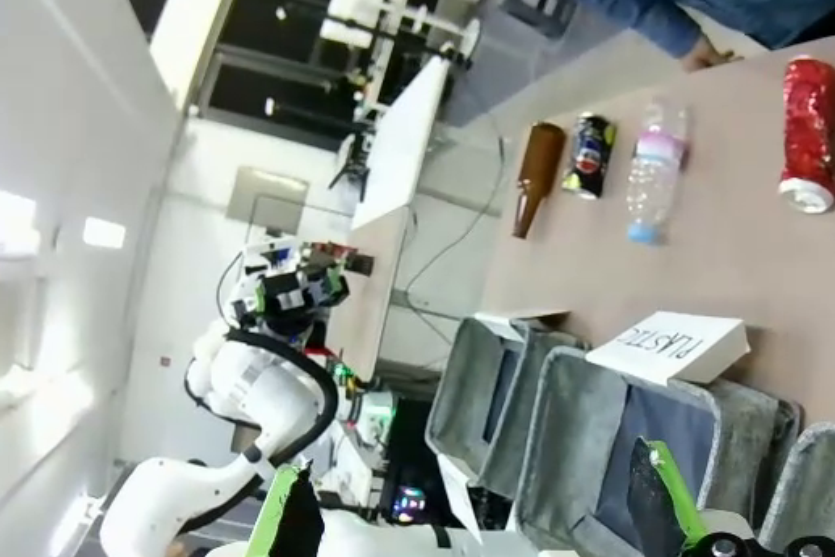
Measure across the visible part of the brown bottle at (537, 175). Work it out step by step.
Actual size ≈ 19.4 cm
Endpoints: (521, 238), (551, 124)
Apparent size = √((551 − 521)² + (238 − 124)²) = 118 px
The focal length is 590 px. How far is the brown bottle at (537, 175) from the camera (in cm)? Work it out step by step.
Distance from the camera = focal length × actual size ÷ apparent size = 590 × 19.4 ÷ 118 = 97.0 cm
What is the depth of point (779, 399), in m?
0.41
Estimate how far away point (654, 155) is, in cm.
61.9
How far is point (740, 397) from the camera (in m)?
0.41
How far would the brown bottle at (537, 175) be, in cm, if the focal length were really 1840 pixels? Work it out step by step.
Distance from the camera = focal length × actual size ÷ apparent size = 1840 × 19.4 ÷ 118 = 302.5 cm
